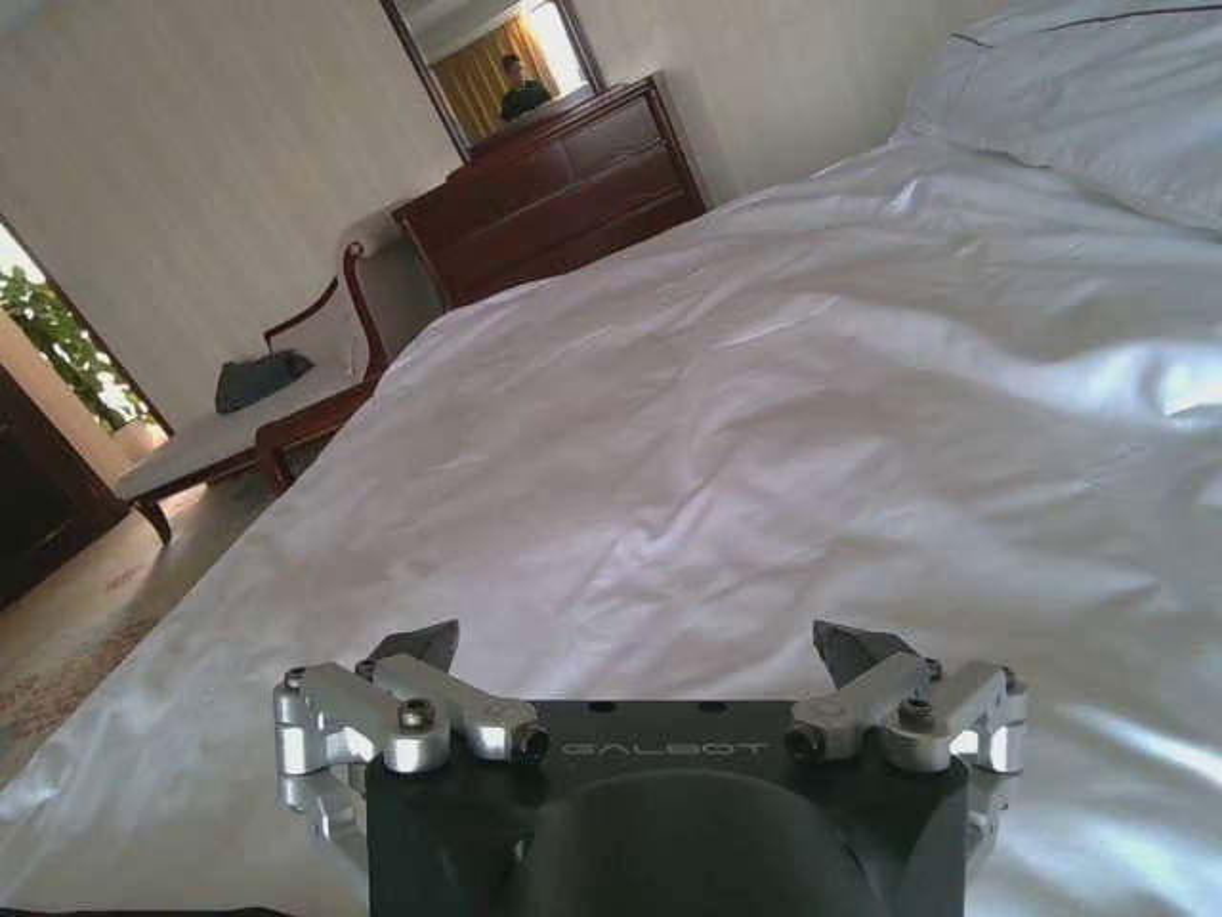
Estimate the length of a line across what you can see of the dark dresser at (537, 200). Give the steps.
True size ≈ 113.9 cm
Edge pixels: (419, 251), (679, 141)
Size in the image = sqrt((679 - 419)^2 + (251 - 141)^2) = 282 px
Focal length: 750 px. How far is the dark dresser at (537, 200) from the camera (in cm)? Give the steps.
Distance = focal length * true size / size in the image = 750 * 113.9 / 282 = 302.9 cm
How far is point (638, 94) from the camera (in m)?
2.697
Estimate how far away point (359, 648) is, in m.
0.583
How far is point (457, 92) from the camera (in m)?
3.168
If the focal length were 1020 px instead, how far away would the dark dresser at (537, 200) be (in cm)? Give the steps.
Distance = focal length * true size / size in the image = 1020 * 113.9 / 282 = 412.0 cm
